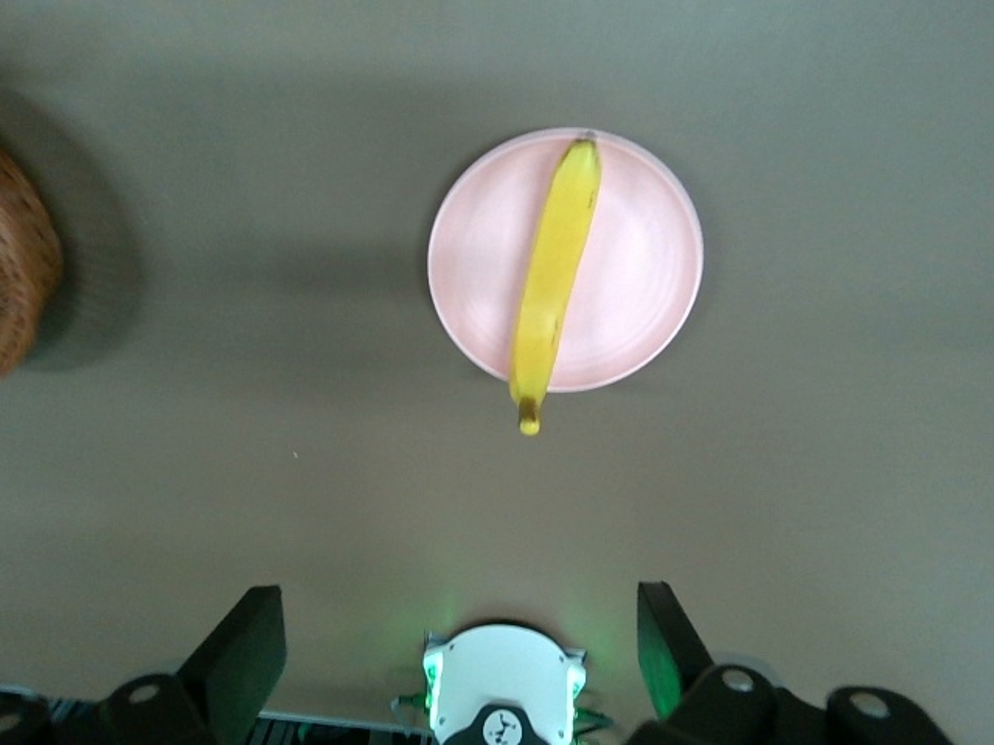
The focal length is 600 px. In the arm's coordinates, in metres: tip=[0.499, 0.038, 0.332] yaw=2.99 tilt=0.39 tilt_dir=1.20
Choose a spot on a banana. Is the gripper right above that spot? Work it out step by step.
Banana: pixel (564, 225)
Spot straight below the gripper: (520, 248)
Gap right in the picture ≈ 0.031 m
Gap up in the picture ≈ 0.023 m
Picture right, in the arm's axes = (cos(yaw), sin(yaw)) = (cos(2.99), sin(2.99)) = (-0.989, 0.151)
Picture up, in the arm's axes = (-sin(yaw), cos(yaw)) = (-0.151, -0.989)
Move = gap right × picture right + gap up × picture up = 0.031 × (-0.989, 0.151) + 0.023 × (-0.151, -0.989) = (-0.034, -0.018) m
New position = tip + move = (0.499, 0.038) + (-0.034, -0.018) = (0.465, 0.020) m
Distance to move = √((-0.034)² + (-0.018)²) = 0.038 m
Lined up (within 0.02 m)? 0.038 ≥ 0.02, so no
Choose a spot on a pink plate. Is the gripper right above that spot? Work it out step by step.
Pink plate: pixel (637, 286)
Spot straight below the gripper: (520, 248)
Gap right in the picture ≈ 0.088 m
Gap up in the picture ≈ -0.028 m
Picture right, in the arm's axes = (cos(yaw), sin(yaw)) = (cos(2.99), sin(2.99)) = (-0.989, 0.151)
Picture up, in the arm's axes = (-sin(yaw), cos(yaw)) = (-0.151, -0.989)
Move = gap right × picture right + gap up × picture up = 0.088 × (-0.989, 0.151) + (-0.028) × (-0.151, -0.989) = (-0.083, 0.041) m
New position = tip + move = (0.499, 0.038) + (-0.083, 0.041) = (0.416, 0.079) m
Distance to move = √((-0.083)² + 0.041²) = 0.093 m
Lined up (within 0.02 m)? 0.093 ≥ 0.02, so no
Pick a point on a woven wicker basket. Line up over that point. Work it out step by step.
Woven wicker basket: pixel (28, 241)
Spot straight below the gripper: (520, 248)
Gap right in the picture ≈ -0.348 m
Gap up in the picture ≈ 0.013 m
Picture right, in the arm's axes = (cos(yaw), sin(yaw)) = (cos(2.99), sin(2.99)) = (-0.989, 0.151)
Picture up, in the arm's axes = (-sin(yaw), cos(yaw)) = (-0.151, -0.989)
Move = gap right × picture right + gap up × picture up = -0.348 × (-0.989, 0.151) + 0.013 × (-0.151, -0.989) = (0.342, -0.065) m
New position = tip + move = (0.499, 0.038) + (0.342, -0.065) = (0.841, -0.027) m
Distance to move = √(0.342² + (-0.065)²) = 0.348 m
Lined up before the move (within 0.02 m)? 0.348 ≥ 0.02, so no
